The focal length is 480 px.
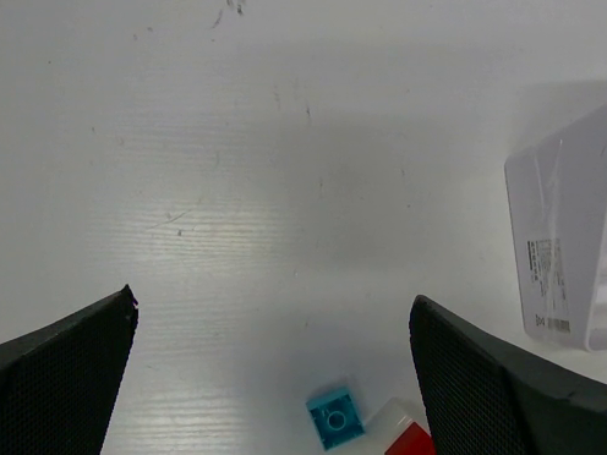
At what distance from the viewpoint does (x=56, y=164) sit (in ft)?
1.15

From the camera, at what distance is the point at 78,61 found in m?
0.36

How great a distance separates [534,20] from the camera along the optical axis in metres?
0.40

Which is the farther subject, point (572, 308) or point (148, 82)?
point (148, 82)

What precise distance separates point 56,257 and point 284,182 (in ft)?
0.58

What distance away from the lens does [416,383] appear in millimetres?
357

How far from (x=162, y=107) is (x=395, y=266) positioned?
214mm

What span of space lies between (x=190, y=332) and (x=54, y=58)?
0.23m

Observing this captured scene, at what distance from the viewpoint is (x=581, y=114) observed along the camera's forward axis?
39.2 centimetres

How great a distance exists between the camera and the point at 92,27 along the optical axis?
0.36 metres

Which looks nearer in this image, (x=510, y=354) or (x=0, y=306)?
(x=510, y=354)

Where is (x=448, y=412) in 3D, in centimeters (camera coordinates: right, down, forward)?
(3.4, 4.3, 11.1)

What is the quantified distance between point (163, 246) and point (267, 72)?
6.07 inches

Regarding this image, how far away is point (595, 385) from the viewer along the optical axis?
8.1 cm

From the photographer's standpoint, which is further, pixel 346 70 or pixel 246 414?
pixel 346 70

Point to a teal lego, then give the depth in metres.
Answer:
[335, 416], 0.335 metres

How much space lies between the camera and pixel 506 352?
97 millimetres

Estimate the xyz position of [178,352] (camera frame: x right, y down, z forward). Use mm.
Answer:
(-92, 92, 343)
